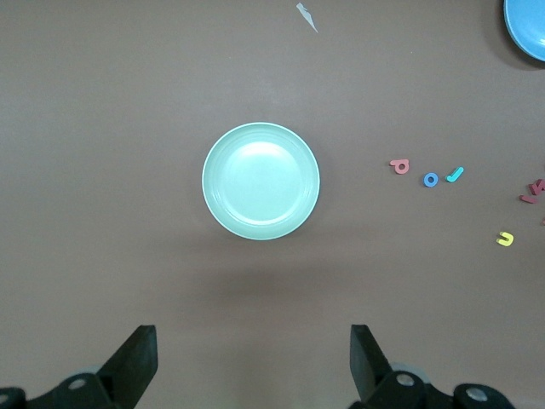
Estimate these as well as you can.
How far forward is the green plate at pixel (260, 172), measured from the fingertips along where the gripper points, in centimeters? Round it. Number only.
42

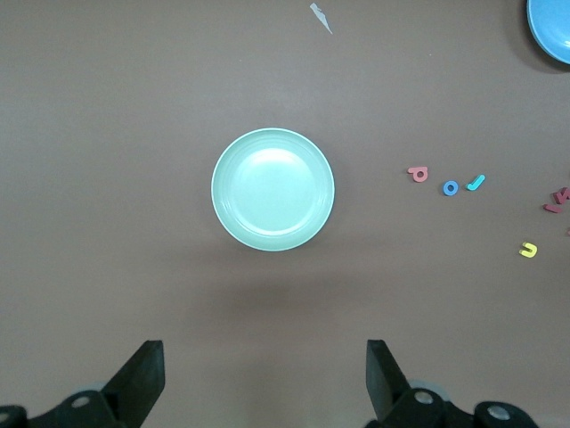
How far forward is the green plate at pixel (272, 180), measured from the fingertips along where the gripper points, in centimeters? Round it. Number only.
42

